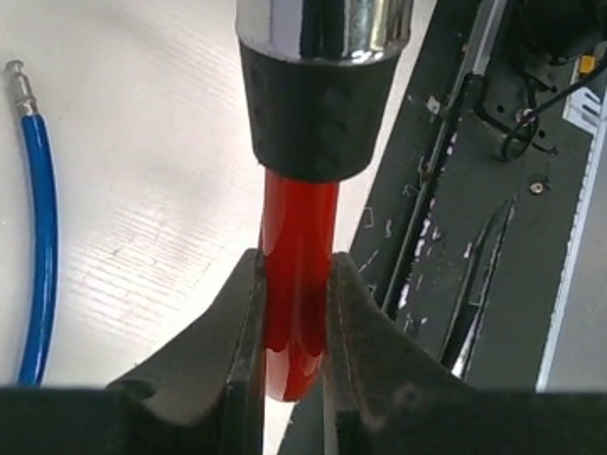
Question: How far does the camera sit from pixel (469, 145) (m)? Leave out the unit.
Answer: 0.468

Question: Where along the depth axis is pixel (132, 17), counting from the camera (m)? Leave out the unit.
Answer: 0.387

Question: Depth to pixel (363, 54), please. Answer in m. Leave out the unit.
Answer: 0.088

Question: distance pixel (132, 17) and pixel (155, 307)
Answer in m. Leave out the unit.
Answer: 0.173

Question: Depth of pixel (216, 120) from the viewer (m)? Leave out the unit.
Answer: 0.400

Question: Give me the depth of pixel (155, 307). Answer in m. Leave out the unit.
Answer: 0.375

Question: Give an estimate of the distance between pixel (579, 339) and pixel (216, 120). Answer in m. Leave out the unit.
Answer: 0.306

